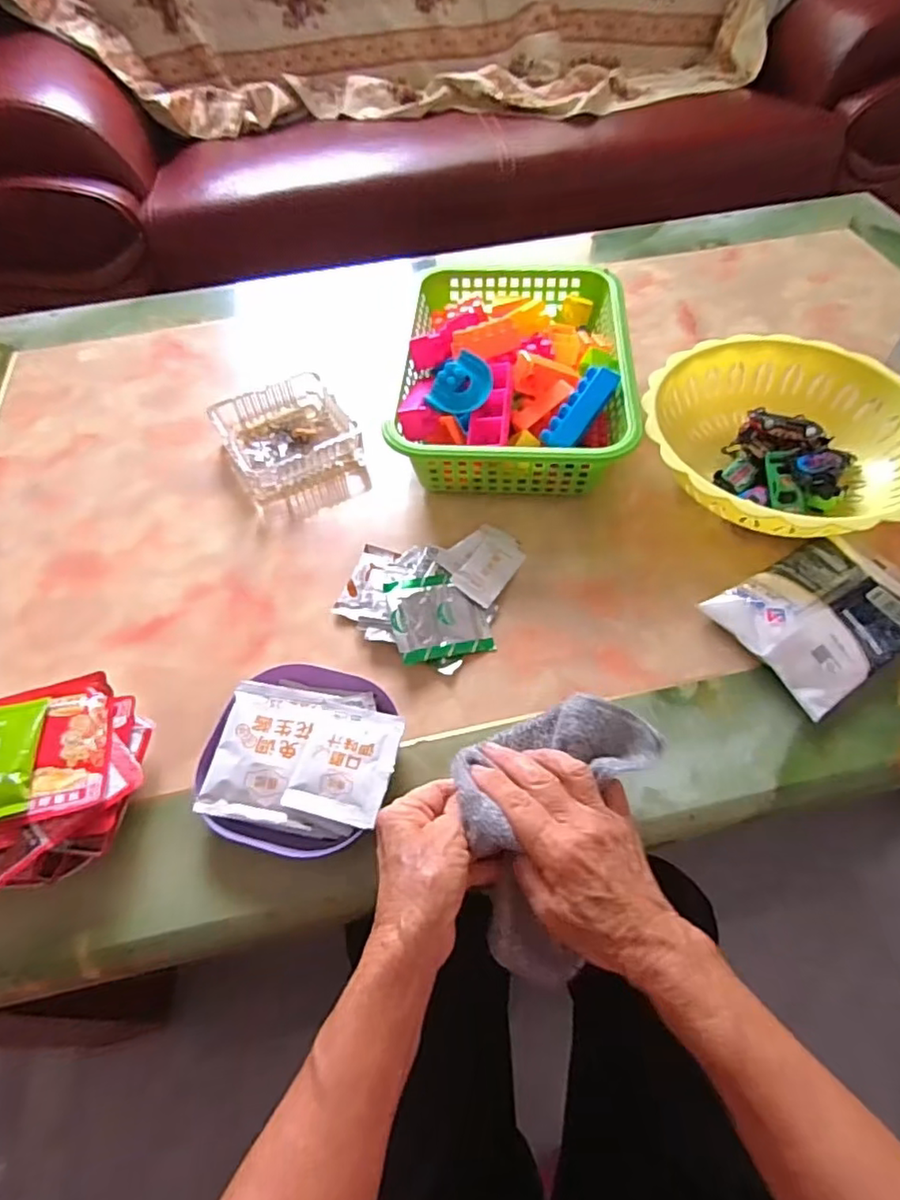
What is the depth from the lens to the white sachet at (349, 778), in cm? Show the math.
Opposite edges: (375, 712), (335, 825)
Actual span across the view: about 8.1 cm
Span in pixels = sqrt((375 - 335)^2 + (825 - 712)^2) = 120 px
Focal length: about 630 px
Depth = focal length * actual span / span in pixels = 630 * 8.1 / 120 = 42.5 cm
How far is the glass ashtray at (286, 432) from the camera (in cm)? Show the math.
Opposite edges: (232, 468), (357, 425)
Actual span across the view: about 13.3 cm
Span in pixels = sqrt((357 - 232)^2 + (468 - 425)^2) = 132 px
Depth = focal length * actual span / span in pixels = 630 * 13.3 / 132 = 63.5 cm
